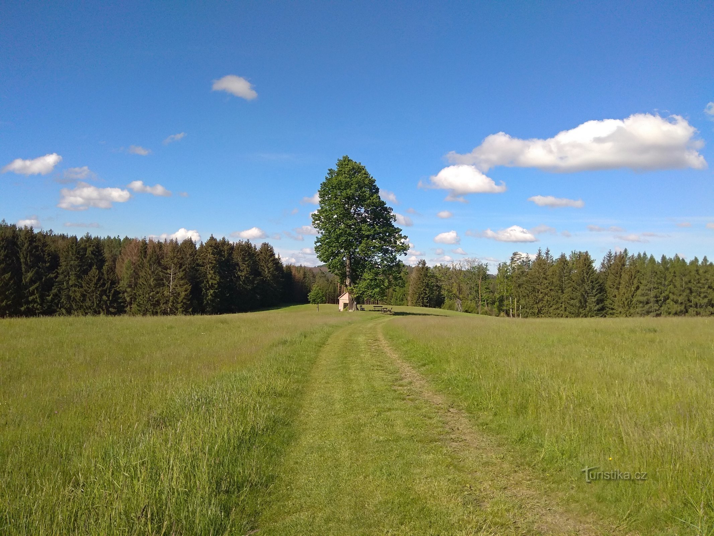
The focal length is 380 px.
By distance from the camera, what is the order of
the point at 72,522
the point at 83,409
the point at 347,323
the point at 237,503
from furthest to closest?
the point at 347,323 > the point at 83,409 > the point at 237,503 > the point at 72,522

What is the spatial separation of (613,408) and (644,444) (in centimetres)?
140

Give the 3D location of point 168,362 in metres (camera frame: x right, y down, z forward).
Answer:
(-5.79, 2.90, 11.58)

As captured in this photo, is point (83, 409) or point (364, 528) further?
point (83, 409)

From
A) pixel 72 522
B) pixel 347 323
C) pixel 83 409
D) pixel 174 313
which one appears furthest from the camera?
pixel 174 313

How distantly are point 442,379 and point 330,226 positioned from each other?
3128cm

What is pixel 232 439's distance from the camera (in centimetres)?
561

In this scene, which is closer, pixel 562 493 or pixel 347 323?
pixel 562 493

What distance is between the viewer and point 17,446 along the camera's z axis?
5164 mm

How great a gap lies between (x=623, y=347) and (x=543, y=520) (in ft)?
38.7

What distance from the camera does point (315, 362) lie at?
1238 centimetres

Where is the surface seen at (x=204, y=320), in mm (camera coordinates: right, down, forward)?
(-10693, 3638, 26375)

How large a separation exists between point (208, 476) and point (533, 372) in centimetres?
720

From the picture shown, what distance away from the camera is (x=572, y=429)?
18.3ft

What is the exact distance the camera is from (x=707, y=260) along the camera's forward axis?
67312 millimetres

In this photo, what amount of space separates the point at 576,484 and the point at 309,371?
304 inches

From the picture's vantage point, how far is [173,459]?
4.63 metres

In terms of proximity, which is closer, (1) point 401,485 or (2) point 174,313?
(1) point 401,485

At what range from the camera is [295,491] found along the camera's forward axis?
4441 millimetres

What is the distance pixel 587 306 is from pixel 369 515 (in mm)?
80079

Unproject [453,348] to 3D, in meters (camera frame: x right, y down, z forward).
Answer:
(3.18, 2.67, 12.49)

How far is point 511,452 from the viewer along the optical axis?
18.0ft

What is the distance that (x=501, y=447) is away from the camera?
5691 mm
